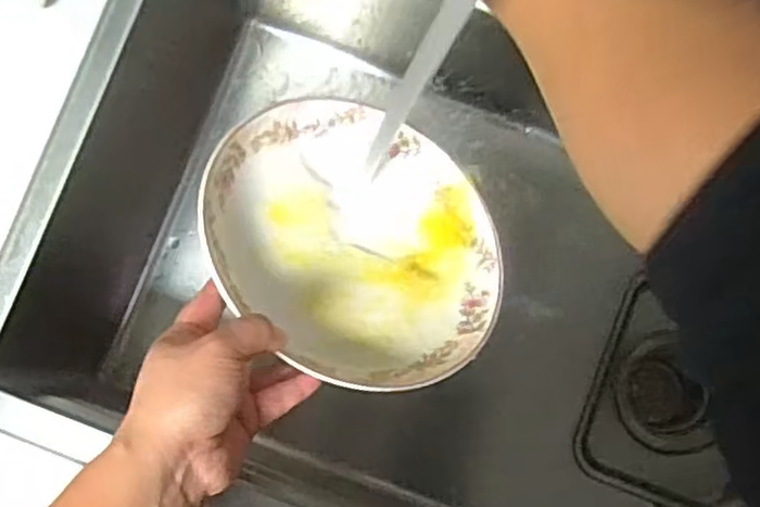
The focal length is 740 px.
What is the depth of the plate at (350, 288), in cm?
47.0
